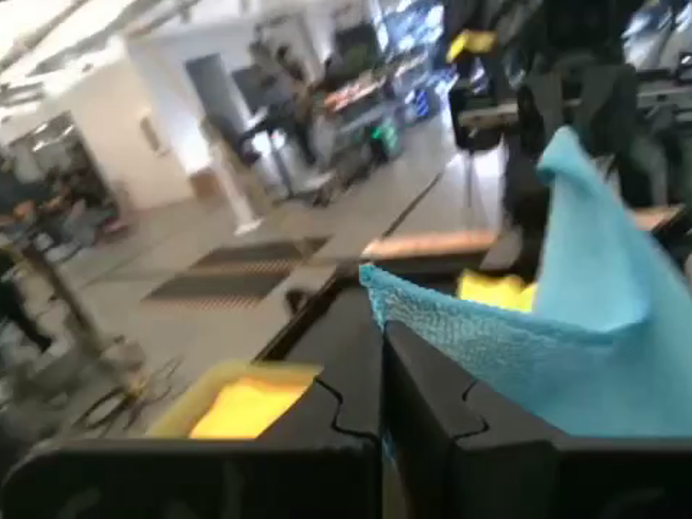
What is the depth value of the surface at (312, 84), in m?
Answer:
4.971
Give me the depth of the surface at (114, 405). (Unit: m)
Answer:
2.551
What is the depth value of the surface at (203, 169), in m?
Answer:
5.134
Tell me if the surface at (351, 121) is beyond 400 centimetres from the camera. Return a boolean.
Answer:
True
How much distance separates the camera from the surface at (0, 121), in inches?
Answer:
158.0
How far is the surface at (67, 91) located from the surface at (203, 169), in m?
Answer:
1.507
